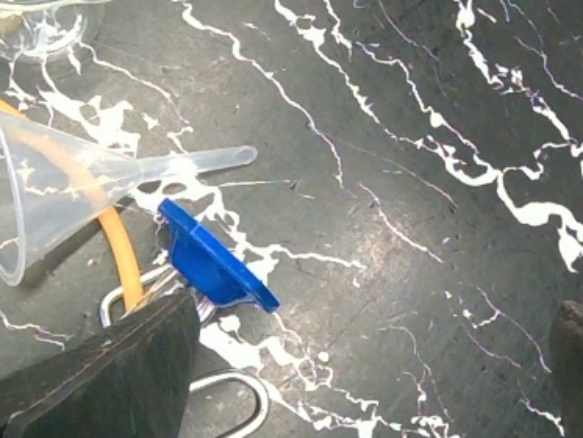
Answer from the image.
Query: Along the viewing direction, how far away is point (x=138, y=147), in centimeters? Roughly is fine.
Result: 28
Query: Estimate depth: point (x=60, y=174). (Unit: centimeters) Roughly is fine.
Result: 27
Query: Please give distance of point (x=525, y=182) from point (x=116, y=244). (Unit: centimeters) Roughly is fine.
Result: 20
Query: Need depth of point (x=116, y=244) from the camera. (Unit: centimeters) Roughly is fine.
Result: 27
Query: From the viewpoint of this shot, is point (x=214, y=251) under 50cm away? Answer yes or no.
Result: Yes
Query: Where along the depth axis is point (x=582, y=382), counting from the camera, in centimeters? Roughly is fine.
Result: 12
